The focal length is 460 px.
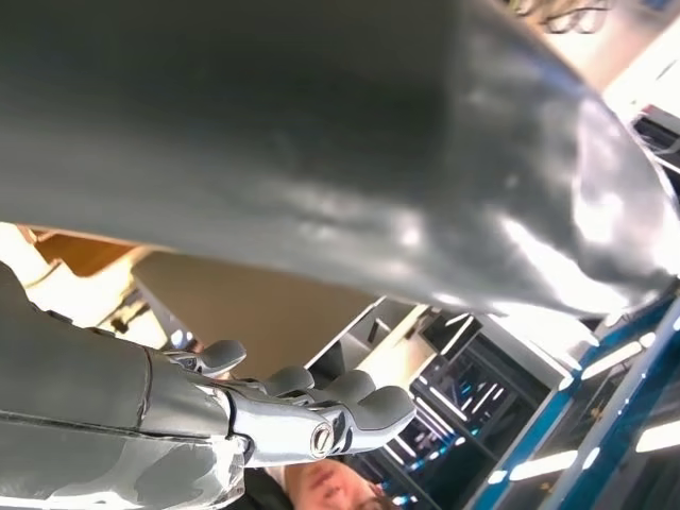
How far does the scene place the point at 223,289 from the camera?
44.3 cm

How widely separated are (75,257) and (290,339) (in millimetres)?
187

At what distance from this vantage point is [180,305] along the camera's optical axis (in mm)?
437

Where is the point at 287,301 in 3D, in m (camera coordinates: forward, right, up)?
(0.422, -0.050, -0.043)

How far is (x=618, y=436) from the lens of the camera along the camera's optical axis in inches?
143.40

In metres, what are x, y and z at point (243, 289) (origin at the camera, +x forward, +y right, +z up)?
(0.439, -0.094, -0.034)

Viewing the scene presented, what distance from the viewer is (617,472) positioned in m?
3.448

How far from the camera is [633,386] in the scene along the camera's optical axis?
3.852 meters

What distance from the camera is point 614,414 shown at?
12.213 feet

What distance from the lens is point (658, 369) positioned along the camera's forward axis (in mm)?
3942

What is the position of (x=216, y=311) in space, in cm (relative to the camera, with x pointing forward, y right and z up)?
(42.4, -11.8, -5.4)

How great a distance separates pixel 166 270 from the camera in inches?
18.45

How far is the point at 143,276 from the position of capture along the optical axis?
0.466 m
